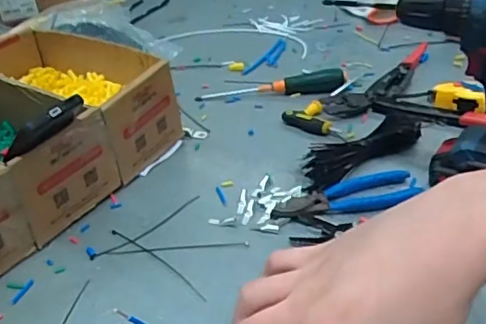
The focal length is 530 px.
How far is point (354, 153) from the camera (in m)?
0.626
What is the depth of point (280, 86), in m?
0.800
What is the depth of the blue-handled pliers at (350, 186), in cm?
57.8
